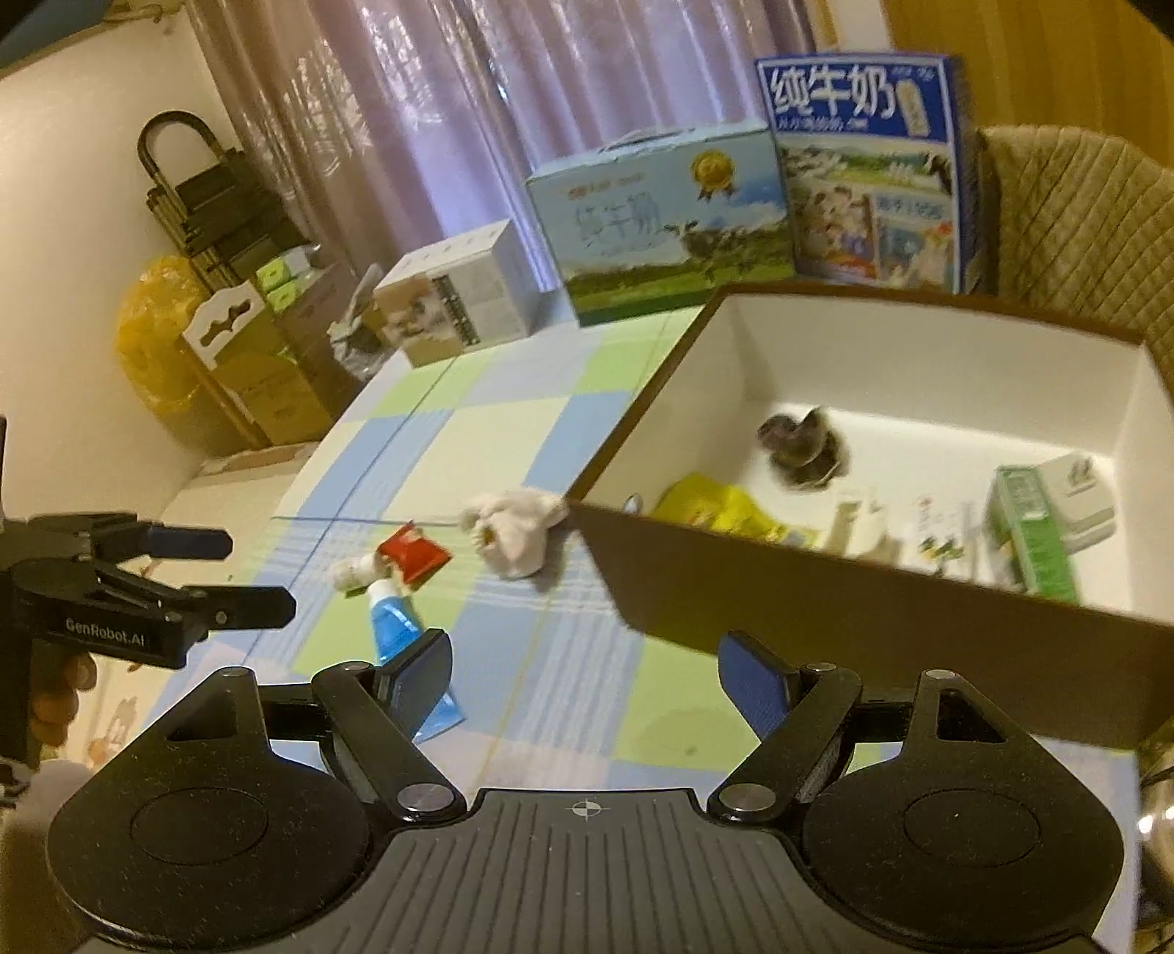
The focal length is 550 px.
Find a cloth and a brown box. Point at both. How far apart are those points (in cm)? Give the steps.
Cloth: at (507, 525), depth ≈ 38.2 cm
Brown box: at (927, 385), depth ≈ 35.8 cm
Gap across the image ≈ 33.5 cm
Depth gap = 38.2 - 35.8 = 2.4 cm
Straight-line distance = sqrt(gap across the image^2 + depth gap^2) = sqrt(33.5^2 + 2.4^2) = 33.6 cm
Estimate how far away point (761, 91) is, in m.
0.46
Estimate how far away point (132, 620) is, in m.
0.14
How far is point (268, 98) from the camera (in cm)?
127.7
